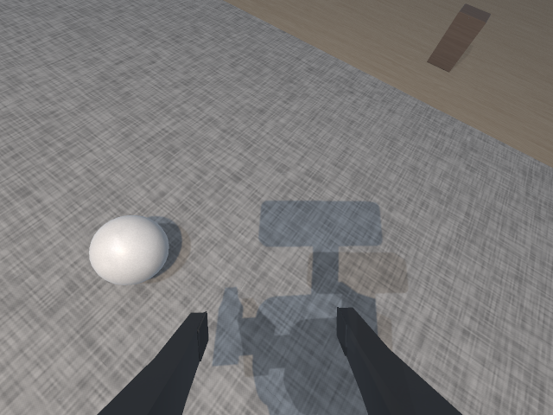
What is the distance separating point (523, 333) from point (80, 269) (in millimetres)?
347

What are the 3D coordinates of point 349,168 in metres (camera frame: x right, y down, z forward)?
(0.077, -0.041, 0.265)

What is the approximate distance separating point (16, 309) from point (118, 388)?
8.9cm

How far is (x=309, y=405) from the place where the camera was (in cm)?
16.3

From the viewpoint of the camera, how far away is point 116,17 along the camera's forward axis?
13.71 inches

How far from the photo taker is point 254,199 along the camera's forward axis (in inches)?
9.18

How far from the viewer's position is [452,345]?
0.191m

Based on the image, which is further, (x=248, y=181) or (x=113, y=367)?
(x=248, y=181)

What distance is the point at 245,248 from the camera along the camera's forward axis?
0.209 m

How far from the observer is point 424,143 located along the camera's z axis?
298 mm

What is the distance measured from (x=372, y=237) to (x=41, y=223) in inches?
10.80

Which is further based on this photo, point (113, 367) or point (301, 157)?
point (301, 157)

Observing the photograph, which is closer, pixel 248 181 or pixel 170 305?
pixel 170 305

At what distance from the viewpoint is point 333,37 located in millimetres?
1569

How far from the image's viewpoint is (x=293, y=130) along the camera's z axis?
0.926 ft

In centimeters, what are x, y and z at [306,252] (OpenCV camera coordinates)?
(2.5, 3.8, 21.4)

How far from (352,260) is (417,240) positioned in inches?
2.70
